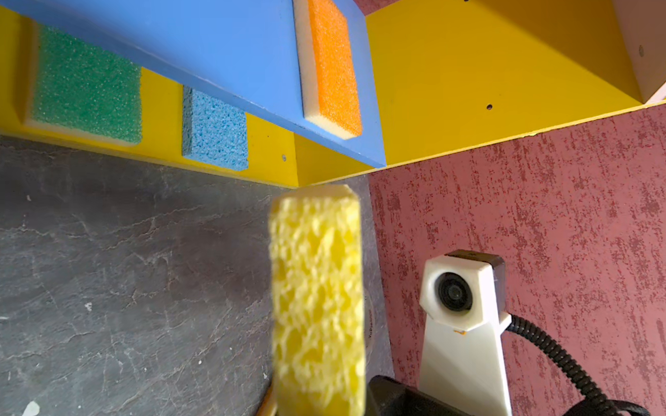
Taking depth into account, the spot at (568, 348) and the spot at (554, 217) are 215 millimeters apart.
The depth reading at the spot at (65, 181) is 241 millimeters.
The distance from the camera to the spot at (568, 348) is 640 millimeters.
